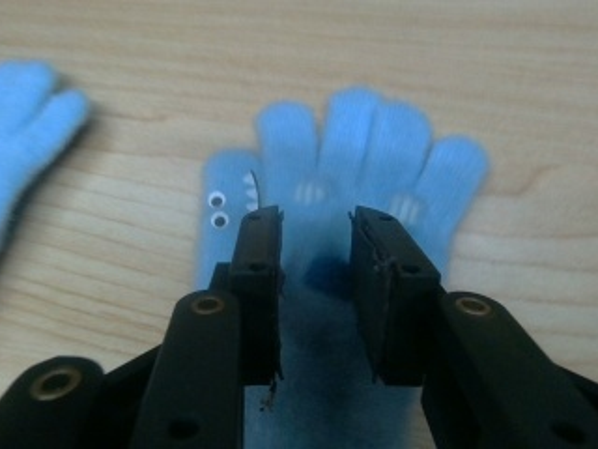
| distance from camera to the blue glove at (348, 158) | 13 centimeters |
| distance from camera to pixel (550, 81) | 15 centimeters |
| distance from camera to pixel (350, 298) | 10 centimeters |
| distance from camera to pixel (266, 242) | 9 centimeters |
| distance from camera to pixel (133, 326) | 12 centimeters |
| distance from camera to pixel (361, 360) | 10 centimeters |
